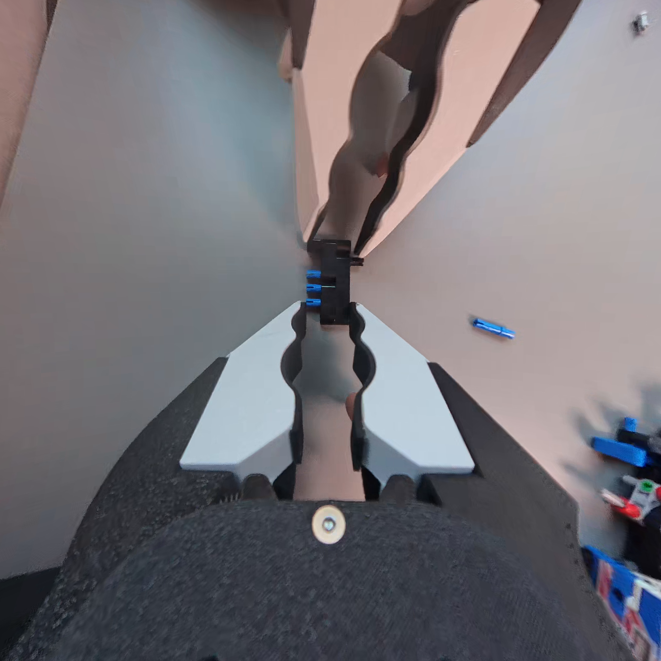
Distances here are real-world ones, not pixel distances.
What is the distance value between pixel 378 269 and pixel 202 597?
14.9 centimetres

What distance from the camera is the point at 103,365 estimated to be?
0.468 ft

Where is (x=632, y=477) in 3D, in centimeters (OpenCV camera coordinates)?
(18.0, 8.8, 16.6)

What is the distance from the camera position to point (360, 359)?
105mm

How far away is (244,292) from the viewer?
6.00 inches

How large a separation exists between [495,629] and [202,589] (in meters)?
0.043

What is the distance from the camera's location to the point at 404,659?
3.7cm

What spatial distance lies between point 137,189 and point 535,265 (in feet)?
0.770

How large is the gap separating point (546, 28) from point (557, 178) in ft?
0.363

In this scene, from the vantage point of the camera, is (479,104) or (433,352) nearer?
(479,104)

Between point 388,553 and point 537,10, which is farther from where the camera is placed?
point 537,10

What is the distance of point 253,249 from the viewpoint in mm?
154

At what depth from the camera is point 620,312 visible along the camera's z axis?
17.7 cm

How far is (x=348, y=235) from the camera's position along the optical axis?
6.32 inches

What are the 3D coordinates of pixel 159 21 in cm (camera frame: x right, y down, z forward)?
(-9.6, -17.3, 15.5)

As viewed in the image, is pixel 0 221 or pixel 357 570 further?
pixel 0 221

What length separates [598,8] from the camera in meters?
0.186
